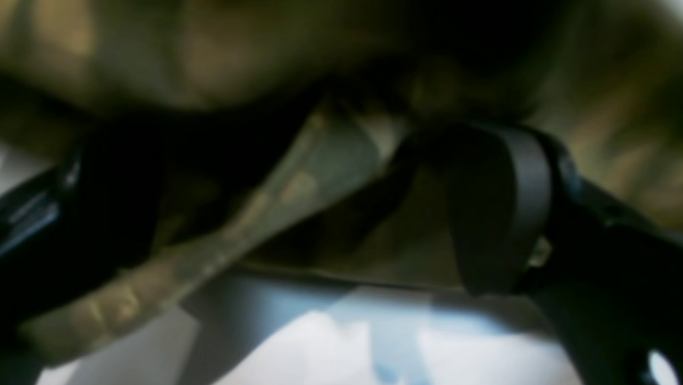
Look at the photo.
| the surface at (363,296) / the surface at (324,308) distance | 13 mm. |
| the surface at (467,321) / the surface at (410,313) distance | 19 mm. |
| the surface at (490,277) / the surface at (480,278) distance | 3 mm. |
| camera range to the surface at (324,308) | 134 mm. |
